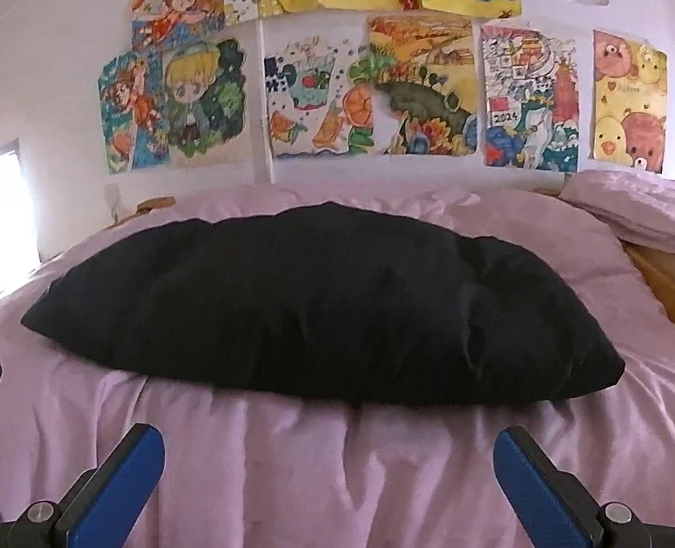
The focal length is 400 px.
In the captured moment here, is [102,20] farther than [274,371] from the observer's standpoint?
Yes

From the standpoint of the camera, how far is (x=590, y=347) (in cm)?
23.3

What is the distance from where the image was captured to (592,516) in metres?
0.062

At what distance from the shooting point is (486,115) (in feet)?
2.875

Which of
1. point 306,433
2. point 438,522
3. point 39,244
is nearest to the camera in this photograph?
point 438,522

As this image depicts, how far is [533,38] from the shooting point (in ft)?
2.516

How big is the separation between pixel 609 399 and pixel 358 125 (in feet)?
2.753

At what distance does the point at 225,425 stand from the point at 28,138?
1398 mm

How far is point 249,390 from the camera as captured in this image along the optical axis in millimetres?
289

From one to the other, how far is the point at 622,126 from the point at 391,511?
1082 mm

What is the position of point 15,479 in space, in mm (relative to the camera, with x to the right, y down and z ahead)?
(-265, 161, 214)

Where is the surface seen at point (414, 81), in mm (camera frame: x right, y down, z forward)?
(184, -465, 870)

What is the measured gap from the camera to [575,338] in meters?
0.243

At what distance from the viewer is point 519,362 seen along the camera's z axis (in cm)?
24.1

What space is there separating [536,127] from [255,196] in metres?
0.697

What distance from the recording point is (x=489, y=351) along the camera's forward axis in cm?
24.5

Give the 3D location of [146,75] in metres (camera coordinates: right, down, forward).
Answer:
(-0.525, -0.571, 0.931)

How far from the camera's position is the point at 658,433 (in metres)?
0.210

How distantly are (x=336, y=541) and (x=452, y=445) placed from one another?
104 millimetres

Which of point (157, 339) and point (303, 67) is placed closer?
point (157, 339)

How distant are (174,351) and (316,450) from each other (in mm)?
138

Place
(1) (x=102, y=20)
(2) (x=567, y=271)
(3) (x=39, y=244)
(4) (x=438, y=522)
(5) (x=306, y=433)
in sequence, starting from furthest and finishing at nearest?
(3) (x=39, y=244) → (1) (x=102, y=20) → (2) (x=567, y=271) → (5) (x=306, y=433) → (4) (x=438, y=522)

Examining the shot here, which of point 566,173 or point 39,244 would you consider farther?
point 39,244
